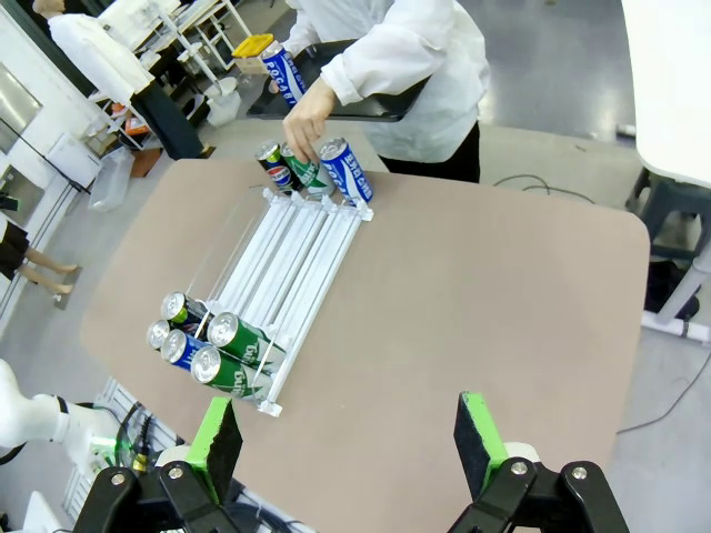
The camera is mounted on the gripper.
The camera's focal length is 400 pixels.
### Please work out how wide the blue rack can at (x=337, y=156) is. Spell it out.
five centimetres

